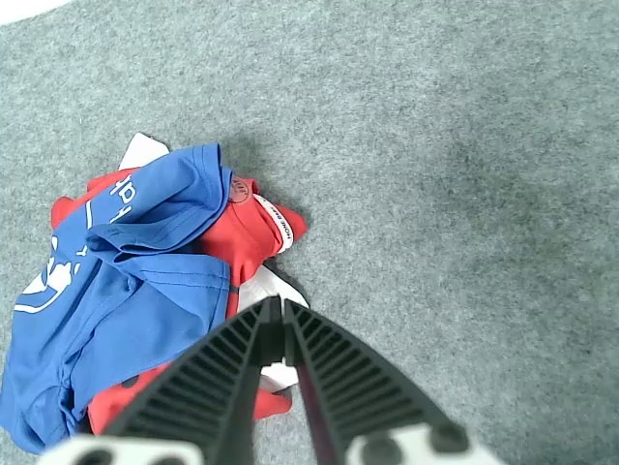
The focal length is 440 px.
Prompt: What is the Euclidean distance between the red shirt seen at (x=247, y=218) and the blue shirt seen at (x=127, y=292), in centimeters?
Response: 9 cm

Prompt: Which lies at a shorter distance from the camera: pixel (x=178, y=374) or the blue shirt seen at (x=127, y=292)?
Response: pixel (x=178, y=374)

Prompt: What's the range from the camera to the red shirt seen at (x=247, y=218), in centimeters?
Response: 29 cm

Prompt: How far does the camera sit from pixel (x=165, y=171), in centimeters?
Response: 29 cm

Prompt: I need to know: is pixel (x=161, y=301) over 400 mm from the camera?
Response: no

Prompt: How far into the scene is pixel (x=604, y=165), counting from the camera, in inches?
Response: 11 in

